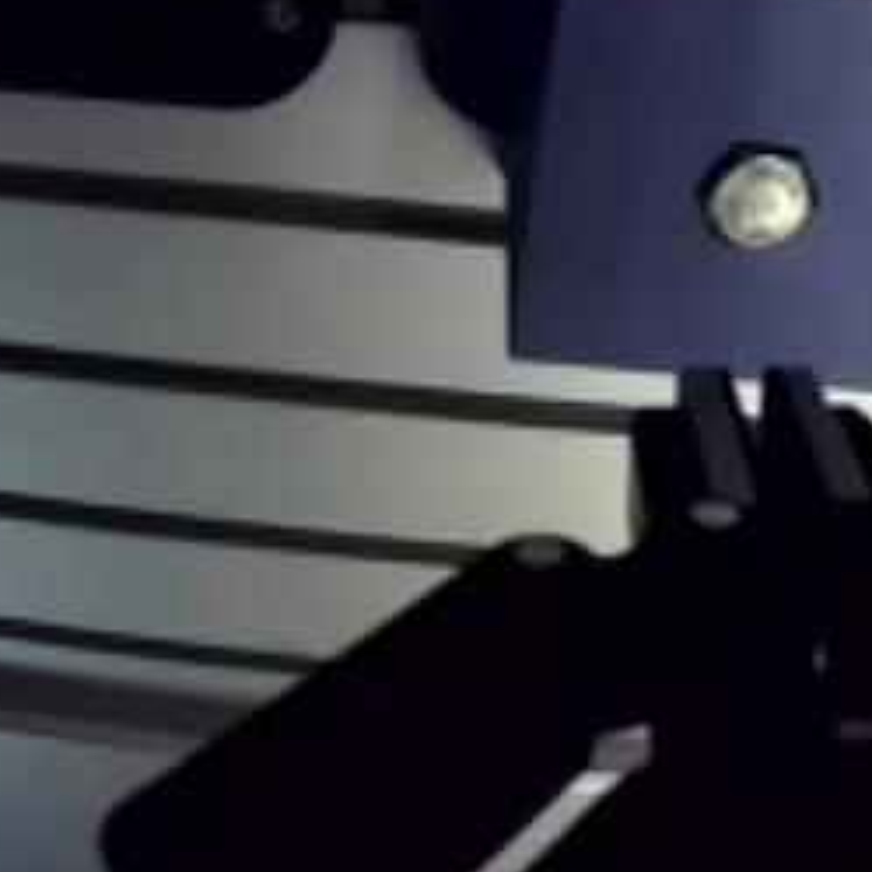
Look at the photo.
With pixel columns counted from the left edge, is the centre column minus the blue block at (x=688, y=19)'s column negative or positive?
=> negative
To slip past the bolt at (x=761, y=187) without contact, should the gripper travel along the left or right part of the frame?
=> left
